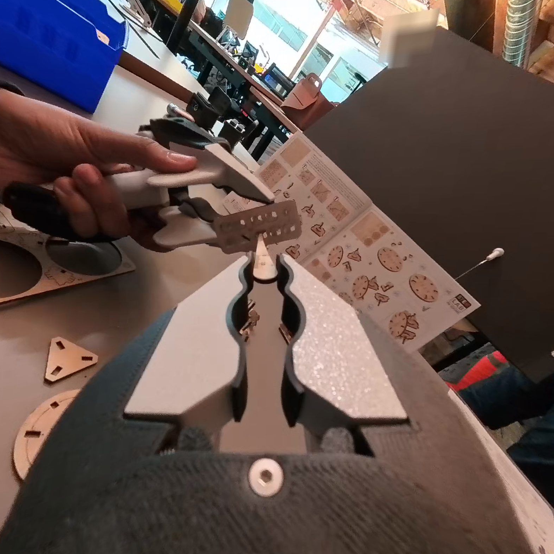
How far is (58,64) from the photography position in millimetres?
350

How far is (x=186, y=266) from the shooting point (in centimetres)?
30.8

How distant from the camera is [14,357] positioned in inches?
6.11

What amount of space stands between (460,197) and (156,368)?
1.423 ft

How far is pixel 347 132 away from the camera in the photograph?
1.518 ft

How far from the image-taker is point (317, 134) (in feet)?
1.567

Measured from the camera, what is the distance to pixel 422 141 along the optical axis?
42.1cm

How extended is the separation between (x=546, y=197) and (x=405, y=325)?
0.748 feet

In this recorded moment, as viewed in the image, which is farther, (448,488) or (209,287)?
(209,287)

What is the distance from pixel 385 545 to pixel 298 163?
17.94 inches

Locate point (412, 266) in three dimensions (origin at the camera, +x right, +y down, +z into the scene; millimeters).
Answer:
(169, -12, 362)

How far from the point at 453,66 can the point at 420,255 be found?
310mm

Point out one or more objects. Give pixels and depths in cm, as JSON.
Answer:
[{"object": "leaflet", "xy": [368, 259], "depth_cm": 38.2}, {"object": "pale wooden pointer", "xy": [263, 262], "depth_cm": 14.0}]

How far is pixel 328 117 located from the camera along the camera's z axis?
18.94 inches

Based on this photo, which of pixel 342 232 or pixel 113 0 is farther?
pixel 113 0

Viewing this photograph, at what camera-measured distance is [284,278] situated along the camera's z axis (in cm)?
12.4

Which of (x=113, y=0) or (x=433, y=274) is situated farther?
(x=113, y=0)

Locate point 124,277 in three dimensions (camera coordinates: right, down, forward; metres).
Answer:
(-0.135, 0.000, 0.244)
